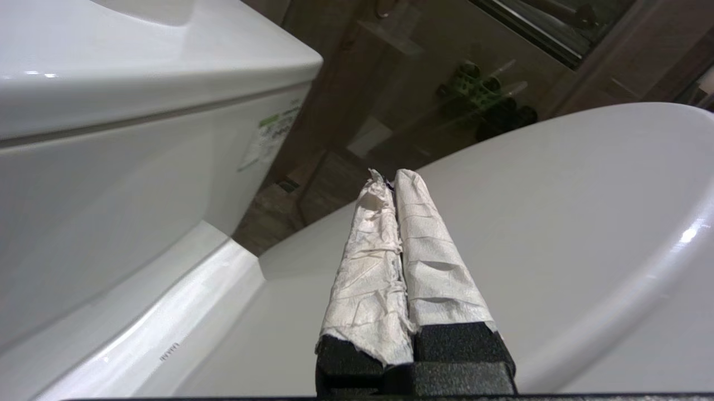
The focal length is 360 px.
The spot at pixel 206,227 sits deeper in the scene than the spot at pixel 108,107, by 10.4 inches.
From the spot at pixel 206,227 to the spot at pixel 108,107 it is 11.1 inches.
